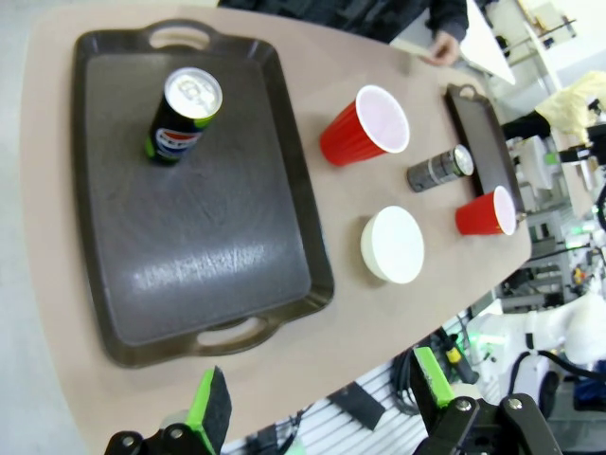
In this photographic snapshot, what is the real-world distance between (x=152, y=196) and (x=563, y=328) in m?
0.927

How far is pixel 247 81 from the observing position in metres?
0.453

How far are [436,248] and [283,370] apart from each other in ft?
1.260

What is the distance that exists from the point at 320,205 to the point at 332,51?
0.317 m

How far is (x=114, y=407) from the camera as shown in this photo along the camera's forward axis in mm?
291

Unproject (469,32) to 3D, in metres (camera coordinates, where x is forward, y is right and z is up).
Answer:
(1.234, 0.789, 0.919)

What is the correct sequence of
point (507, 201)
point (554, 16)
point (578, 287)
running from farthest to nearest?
point (554, 16), point (578, 287), point (507, 201)

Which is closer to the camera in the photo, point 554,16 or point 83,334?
point 83,334

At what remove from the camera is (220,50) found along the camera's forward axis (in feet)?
1.413

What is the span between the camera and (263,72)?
0.467 meters

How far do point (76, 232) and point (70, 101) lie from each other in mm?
146

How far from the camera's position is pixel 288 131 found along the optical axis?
1.499 feet

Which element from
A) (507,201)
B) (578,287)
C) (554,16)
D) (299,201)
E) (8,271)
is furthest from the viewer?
(554,16)

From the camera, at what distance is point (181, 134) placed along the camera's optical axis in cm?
29.9

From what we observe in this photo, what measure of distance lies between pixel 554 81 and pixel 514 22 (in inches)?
38.22

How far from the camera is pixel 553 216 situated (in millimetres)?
1869

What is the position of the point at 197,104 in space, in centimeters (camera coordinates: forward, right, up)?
(27.6, -8.5, 11.3)

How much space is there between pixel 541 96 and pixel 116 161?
488.6 centimetres

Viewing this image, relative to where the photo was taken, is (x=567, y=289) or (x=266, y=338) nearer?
(x=266, y=338)

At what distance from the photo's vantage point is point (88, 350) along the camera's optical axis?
29.0cm

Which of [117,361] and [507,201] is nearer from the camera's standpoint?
[117,361]

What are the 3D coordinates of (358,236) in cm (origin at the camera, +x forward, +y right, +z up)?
(52.7, 9.7, -0.2)

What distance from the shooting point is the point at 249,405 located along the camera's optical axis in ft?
1.254
